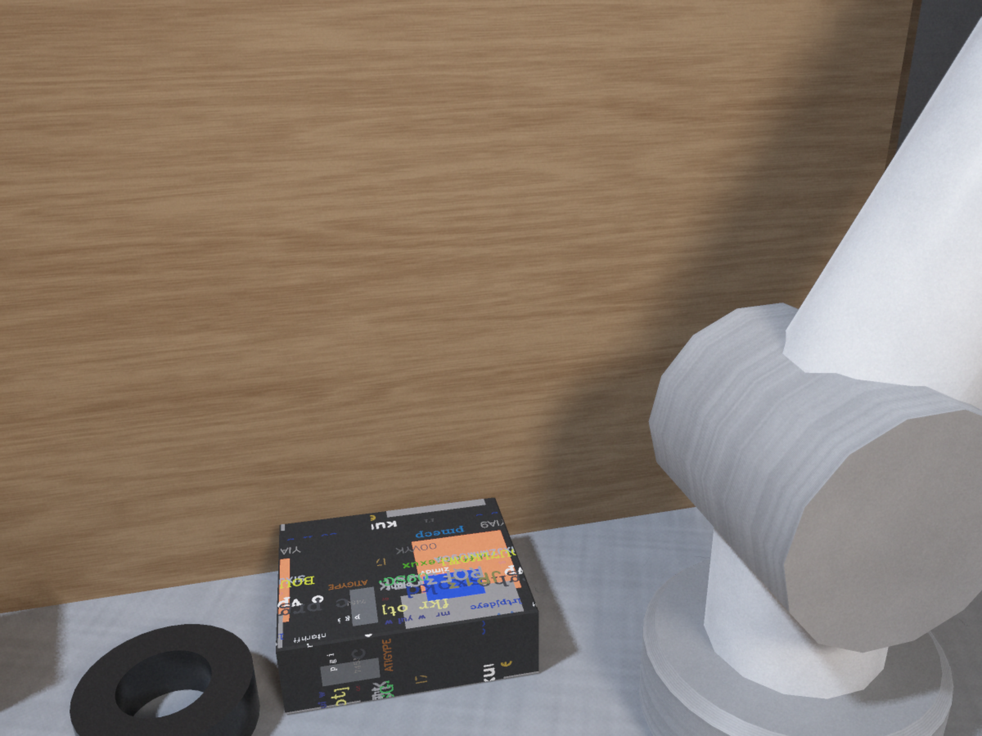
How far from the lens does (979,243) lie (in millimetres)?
225

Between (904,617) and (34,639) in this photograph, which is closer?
(904,617)

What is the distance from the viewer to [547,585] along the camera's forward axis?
37.8cm

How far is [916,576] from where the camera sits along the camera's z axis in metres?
0.240

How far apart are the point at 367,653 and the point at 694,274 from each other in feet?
0.677

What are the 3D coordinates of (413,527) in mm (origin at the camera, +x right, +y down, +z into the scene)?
(-32, 67, 366)

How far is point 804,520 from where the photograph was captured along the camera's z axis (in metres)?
0.220

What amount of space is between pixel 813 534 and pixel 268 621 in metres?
0.230

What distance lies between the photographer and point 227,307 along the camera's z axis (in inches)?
13.30

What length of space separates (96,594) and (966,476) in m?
0.336

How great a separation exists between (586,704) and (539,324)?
152 mm

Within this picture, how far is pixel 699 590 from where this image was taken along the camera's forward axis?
0.319 m

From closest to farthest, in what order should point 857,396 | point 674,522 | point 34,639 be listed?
point 857,396
point 34,639
point 674,522

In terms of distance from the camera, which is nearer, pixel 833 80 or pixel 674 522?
pixel 833 80

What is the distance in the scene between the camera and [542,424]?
1.285 ft

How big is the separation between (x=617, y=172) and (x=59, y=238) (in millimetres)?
213

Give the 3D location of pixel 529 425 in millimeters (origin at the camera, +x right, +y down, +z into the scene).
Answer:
(17, 26, 390)

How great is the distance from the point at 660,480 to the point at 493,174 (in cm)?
17.2

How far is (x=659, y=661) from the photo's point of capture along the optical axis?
11.39 inches

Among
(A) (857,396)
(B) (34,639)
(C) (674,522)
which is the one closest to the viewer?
(A) (857,396)

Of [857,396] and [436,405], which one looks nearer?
[857,396]

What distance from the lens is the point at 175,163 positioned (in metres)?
0.313

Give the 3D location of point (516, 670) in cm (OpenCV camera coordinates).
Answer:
(1.0, 11.3, 32.7)
